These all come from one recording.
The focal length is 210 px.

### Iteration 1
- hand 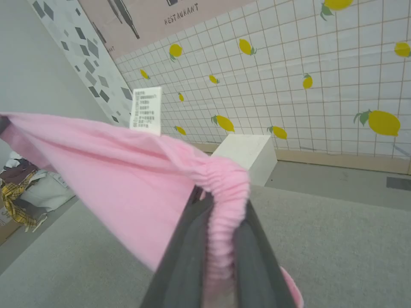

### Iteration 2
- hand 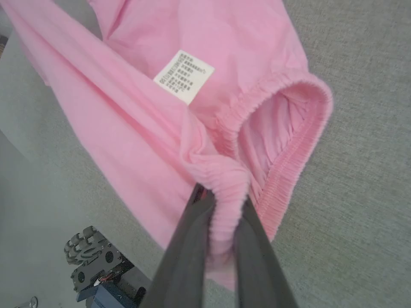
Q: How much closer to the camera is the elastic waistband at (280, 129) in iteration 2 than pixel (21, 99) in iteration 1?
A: 1.21 metres
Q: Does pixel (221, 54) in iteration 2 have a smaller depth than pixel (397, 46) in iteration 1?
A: Yes

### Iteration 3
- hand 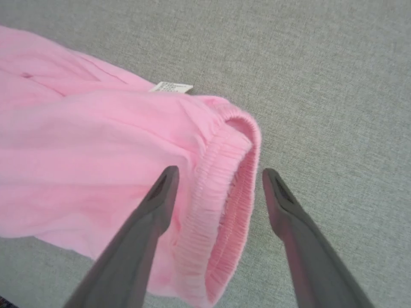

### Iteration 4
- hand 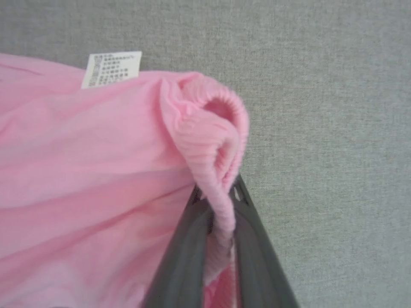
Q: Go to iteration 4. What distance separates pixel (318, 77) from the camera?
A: 0.13 metres
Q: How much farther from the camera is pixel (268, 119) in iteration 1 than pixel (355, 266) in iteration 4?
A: 0.61 metres
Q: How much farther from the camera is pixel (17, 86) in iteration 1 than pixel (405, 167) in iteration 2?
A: 1.20 metres
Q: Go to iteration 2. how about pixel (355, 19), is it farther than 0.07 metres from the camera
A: Yes
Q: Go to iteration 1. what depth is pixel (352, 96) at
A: 0.55 metres
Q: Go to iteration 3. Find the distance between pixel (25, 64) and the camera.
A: 0.17 metres
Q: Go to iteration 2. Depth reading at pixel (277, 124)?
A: 0.15 metres
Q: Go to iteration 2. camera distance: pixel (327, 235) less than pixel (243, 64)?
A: Yes
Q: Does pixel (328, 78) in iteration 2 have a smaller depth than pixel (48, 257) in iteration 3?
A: Yes
